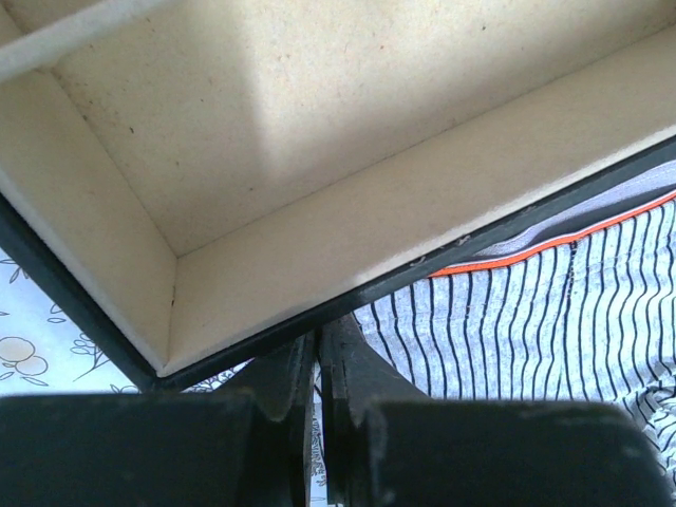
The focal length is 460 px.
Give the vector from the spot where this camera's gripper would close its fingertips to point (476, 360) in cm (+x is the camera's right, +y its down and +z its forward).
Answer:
(6.1, 2.4, 3.8)

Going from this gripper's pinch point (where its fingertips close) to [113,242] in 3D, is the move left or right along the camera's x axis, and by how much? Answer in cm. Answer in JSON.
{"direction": "left", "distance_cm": 4.2}

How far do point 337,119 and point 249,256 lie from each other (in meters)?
0.042

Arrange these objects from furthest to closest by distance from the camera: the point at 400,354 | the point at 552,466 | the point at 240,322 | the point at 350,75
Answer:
the point at 400,354 > the point at 350,75 > the point at 240,322 > the point at 552,466

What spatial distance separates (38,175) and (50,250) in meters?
0.013

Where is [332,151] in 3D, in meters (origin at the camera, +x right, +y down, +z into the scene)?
(-0.002, -0.028, 0.124)

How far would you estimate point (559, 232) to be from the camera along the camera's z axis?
0.162 m

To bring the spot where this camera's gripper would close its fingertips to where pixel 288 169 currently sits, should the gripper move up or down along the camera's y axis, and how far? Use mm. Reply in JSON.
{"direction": "up", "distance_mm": 43}

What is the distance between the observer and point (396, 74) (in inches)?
4.66

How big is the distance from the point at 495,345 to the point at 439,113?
0.102 metres

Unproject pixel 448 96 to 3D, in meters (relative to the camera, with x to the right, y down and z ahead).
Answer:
(0.030, -0.043, 0.125)

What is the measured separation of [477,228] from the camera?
93mm

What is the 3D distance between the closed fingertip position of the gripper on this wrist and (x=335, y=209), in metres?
0.046

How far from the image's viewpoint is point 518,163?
0.338 feet

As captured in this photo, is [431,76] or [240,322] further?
[431,76]

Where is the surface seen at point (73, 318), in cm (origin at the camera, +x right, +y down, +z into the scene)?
(-4.7, 1.2, 8.0)

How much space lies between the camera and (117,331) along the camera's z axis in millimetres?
85

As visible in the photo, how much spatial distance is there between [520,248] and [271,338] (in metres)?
0.104

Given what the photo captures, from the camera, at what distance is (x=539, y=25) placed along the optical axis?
0.122m

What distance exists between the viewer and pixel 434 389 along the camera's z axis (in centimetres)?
19.0

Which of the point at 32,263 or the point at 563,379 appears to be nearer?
the point at 32,263

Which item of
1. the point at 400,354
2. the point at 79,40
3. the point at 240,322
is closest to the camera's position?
the point at 79,40

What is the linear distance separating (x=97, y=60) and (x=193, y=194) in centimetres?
3.7

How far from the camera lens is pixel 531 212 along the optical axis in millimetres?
94

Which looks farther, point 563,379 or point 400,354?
point 563,379

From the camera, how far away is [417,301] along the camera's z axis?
16.1cm

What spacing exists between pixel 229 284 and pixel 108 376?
7.2 cm
